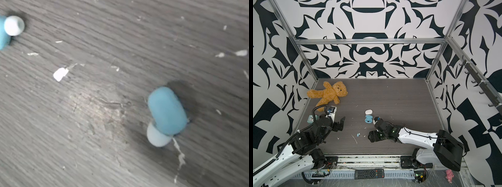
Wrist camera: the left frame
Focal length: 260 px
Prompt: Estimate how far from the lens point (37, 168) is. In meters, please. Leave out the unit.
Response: 0.175

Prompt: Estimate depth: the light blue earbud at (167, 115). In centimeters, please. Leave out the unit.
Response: 12.2

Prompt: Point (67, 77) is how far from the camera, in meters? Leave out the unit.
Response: 0.155

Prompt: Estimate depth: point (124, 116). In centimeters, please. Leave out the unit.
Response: 14.4

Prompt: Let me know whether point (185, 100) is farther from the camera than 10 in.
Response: Nope.

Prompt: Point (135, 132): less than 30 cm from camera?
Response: Yep.

